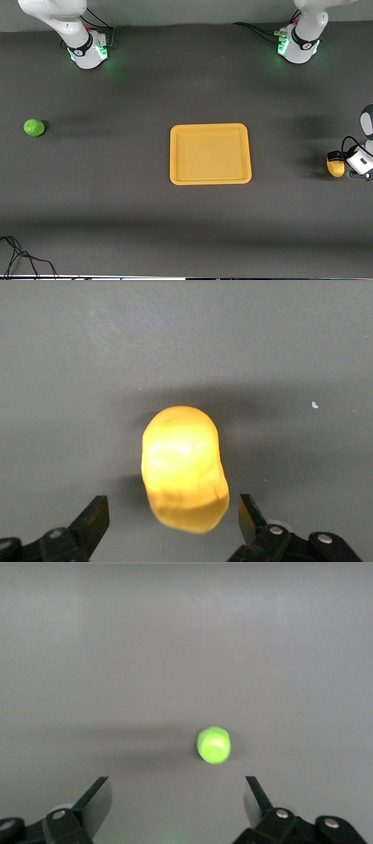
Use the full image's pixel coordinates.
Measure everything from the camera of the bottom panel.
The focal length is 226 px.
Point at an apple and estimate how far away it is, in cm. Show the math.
Location: (213, 745)
Endpoints: (213, 726), (213, 764)
Size in pixels = 764 - 726 = 38 px
True size ≈ 8.3 cm
Distance = focal length * true size / size in pixels = 226 * 8.3 / 38 = 49.4 cm
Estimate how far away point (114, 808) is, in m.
0.57
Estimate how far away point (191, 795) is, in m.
0.56
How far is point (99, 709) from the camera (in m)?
0.52
